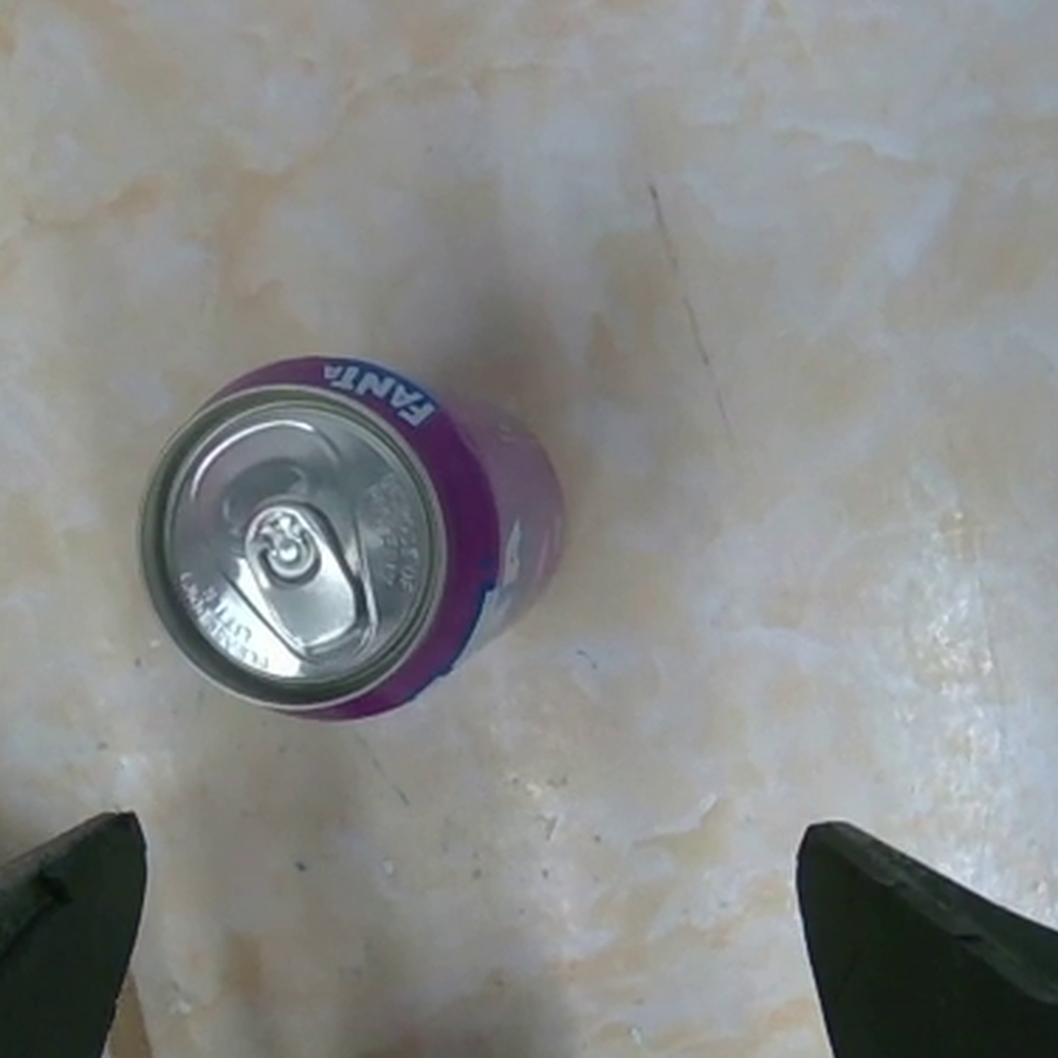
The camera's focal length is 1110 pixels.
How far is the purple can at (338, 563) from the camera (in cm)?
18.9
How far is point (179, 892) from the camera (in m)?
0.330
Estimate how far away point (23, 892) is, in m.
0.112
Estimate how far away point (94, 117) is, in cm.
29.2
